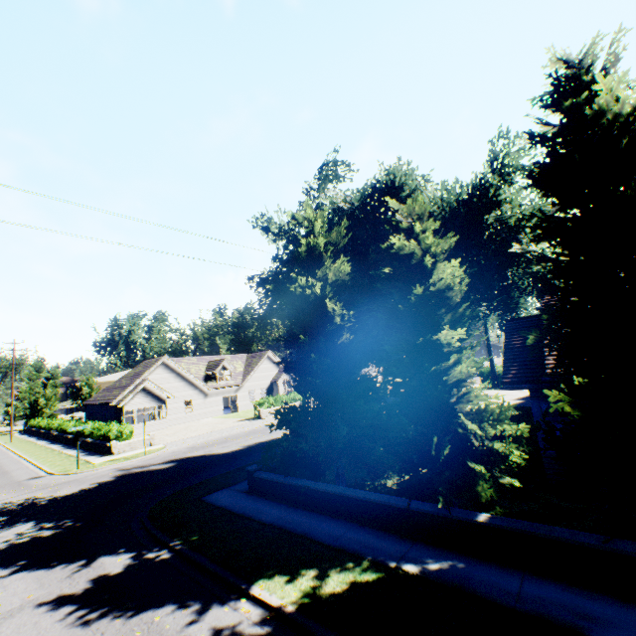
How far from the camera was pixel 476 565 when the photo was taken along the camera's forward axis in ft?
21.2

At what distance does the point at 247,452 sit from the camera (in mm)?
18688

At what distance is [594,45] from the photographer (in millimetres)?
6781

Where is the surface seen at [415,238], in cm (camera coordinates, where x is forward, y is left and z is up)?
(963, -297, 242)

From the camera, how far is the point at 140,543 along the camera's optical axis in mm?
9305

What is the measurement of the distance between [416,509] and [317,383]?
14.9ft

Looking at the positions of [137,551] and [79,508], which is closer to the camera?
[137,551]

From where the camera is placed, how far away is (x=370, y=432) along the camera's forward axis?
10883 millimetres

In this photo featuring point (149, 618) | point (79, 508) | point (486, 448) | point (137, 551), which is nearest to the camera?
point (149, 618)

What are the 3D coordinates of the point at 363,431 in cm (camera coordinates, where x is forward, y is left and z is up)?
(1063, -151, -380)

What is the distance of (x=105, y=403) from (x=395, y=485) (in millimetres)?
31366

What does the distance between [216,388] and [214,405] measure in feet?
7.07

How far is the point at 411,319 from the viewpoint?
8734 mm

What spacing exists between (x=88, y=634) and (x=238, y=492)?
6334 mm

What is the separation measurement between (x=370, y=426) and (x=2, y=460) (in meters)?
32.3

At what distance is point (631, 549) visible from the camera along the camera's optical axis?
536 cm

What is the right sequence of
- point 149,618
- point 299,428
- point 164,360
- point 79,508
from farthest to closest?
point 164,360 > point 79,508 > point 299,428 > point 149,618

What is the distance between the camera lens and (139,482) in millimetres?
15266

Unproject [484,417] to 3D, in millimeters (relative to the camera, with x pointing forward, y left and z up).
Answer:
(7918, -4145, -2487)

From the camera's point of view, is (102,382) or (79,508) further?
(102,382)

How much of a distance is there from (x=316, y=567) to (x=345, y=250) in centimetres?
1160

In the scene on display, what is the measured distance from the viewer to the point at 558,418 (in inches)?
382
